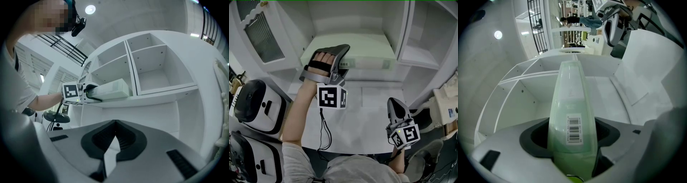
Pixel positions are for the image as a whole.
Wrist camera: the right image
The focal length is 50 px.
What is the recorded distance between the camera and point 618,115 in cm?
31.6

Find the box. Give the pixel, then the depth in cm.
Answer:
[570,107], 8.8 cm

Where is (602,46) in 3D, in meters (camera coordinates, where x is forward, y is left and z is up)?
(0.713, -0.540, 0.785)

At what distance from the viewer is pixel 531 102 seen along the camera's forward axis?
298 mm

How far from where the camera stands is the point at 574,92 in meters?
0.103

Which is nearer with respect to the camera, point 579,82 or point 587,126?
point 587,126

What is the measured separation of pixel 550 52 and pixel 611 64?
5.584 ft

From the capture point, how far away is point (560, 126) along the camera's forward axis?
7.1 cm

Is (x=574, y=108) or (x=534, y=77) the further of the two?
(x=534, y=77)

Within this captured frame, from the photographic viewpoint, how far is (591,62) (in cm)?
46.4

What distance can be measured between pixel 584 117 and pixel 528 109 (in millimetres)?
345

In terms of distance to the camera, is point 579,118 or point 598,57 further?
point 598,57

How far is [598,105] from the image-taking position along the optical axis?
1.240ft

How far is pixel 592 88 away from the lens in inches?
19.20

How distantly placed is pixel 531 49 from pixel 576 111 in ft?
18.670

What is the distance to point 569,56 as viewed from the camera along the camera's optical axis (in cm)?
40.1

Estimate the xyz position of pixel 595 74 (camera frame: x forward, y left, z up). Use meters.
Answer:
(0.579, -0.262, 0.187)

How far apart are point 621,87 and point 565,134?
0.671m
